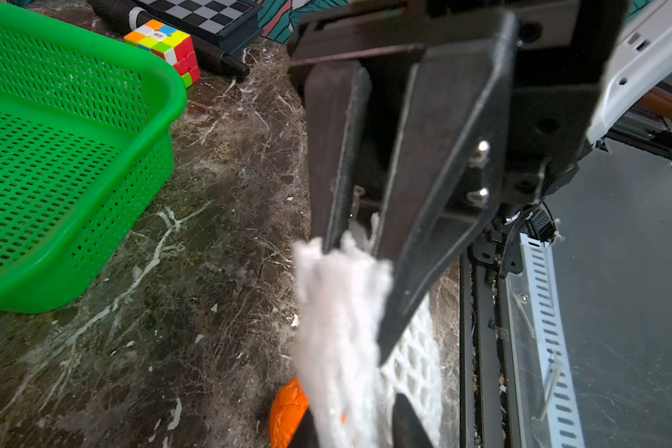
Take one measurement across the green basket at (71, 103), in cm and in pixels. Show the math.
Real size ~ 25.1 cm
Edge pixels: (71, 26), (71, 301)
Apparent size = 301 - 26 = 275 px
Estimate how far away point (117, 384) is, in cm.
23.5
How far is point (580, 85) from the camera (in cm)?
7.9
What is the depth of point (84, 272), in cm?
24.3
